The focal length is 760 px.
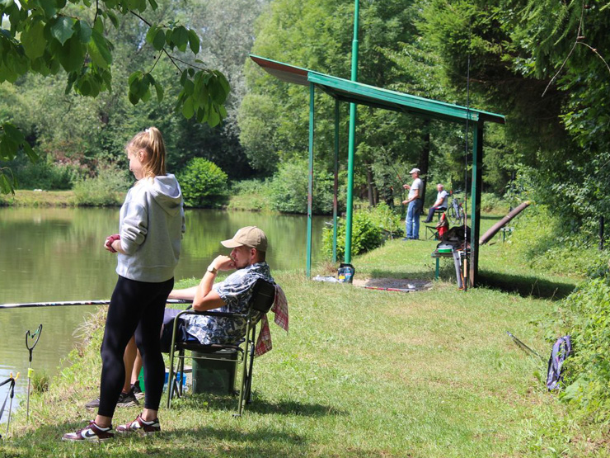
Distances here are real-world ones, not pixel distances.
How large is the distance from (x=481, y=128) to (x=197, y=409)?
799cm

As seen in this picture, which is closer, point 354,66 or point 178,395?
point 178,395

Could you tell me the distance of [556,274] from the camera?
14200 mm

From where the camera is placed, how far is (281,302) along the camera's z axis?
5293 millimetres

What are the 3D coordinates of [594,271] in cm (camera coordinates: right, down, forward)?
(358, 53, 945)

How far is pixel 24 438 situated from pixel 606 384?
12.1 feet

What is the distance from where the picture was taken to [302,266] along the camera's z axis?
61.2 ft

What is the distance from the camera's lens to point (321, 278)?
12782mm

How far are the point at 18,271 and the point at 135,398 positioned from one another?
1344 centimetres

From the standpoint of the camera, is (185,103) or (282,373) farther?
(282,373)

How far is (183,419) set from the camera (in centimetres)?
488

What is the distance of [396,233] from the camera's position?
2276 centimetres

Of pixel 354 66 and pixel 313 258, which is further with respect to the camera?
pixel 313 258

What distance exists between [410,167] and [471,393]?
29.5m

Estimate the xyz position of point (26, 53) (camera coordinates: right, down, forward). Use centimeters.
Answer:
(-107, -67, 293)

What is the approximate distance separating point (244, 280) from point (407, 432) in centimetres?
146

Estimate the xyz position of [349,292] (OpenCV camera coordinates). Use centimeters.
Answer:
(65, 93, 1121)

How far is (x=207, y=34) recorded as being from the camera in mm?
59511

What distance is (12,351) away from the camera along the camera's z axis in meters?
9.93

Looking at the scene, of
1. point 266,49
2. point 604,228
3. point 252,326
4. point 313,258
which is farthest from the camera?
point 266,49

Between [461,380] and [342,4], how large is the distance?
3073 cm

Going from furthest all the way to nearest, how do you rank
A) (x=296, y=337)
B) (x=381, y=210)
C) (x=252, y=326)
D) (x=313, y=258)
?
1. (x=381, y=210)
2. (x=313, y=258)
3. (x=296, y=337)
4. (x=252, y=326)

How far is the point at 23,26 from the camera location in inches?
121
